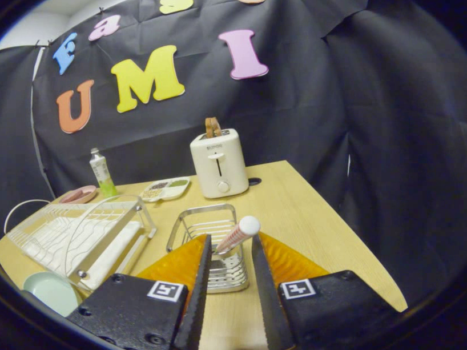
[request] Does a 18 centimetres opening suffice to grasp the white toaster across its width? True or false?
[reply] True.
